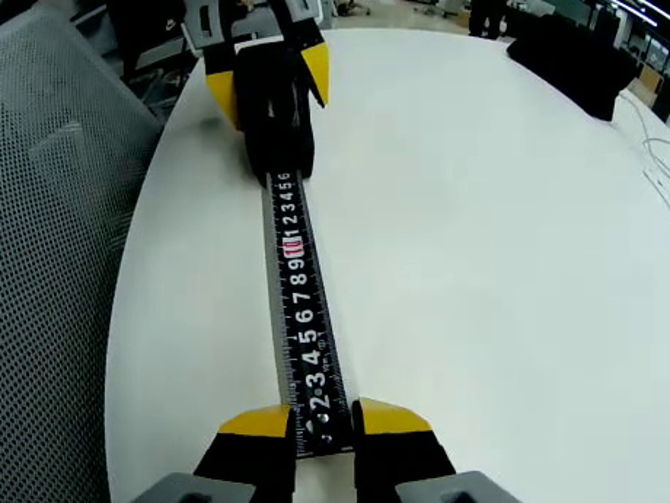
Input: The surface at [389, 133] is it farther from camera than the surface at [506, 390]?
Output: yes
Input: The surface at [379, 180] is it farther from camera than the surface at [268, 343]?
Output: yes
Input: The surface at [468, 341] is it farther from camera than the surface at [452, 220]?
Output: no
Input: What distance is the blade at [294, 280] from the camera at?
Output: I'd estimate 14.8cm.
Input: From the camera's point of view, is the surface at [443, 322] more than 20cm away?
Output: no
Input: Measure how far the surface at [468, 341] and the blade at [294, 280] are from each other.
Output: Looks like 9.3cm.
